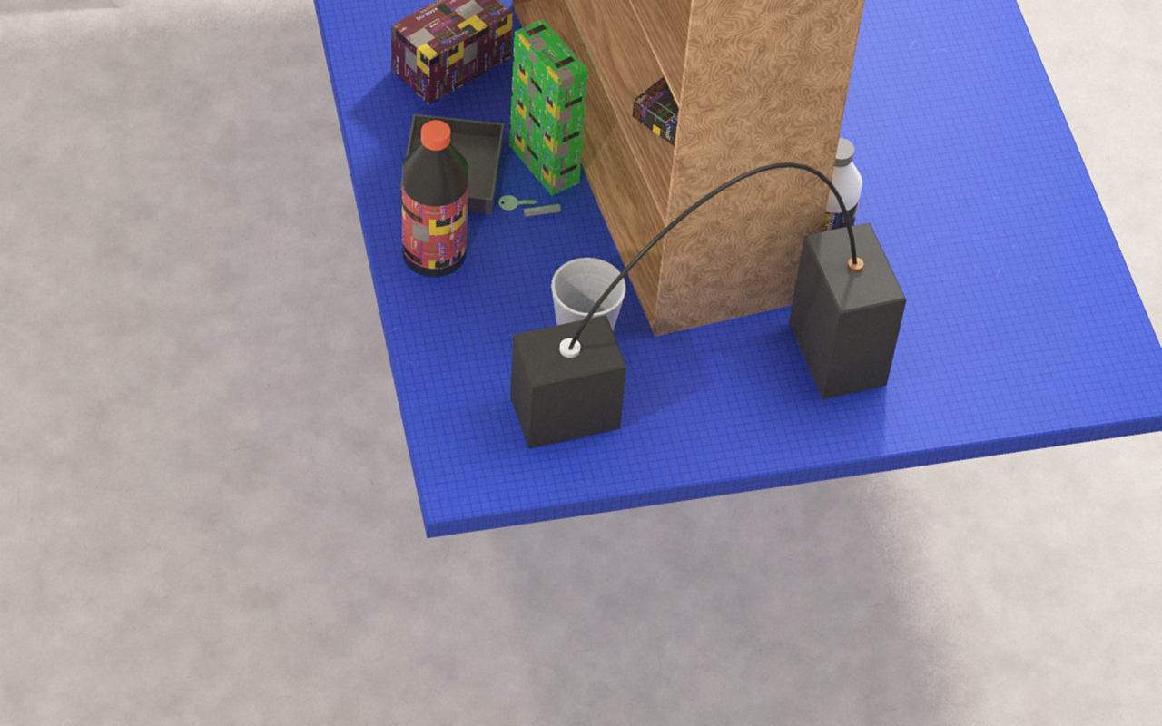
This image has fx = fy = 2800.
> From this vantage point, how far off is point (828, 284)?
2.86 m
> From this vantage point, how far off is the bottle at (435, 204)?
2.93 m
> From this vantage point, how far off is point (594, 296)?
2.97 m
> From this vantage point, how far off is point (1146, 435)?
3.94 m
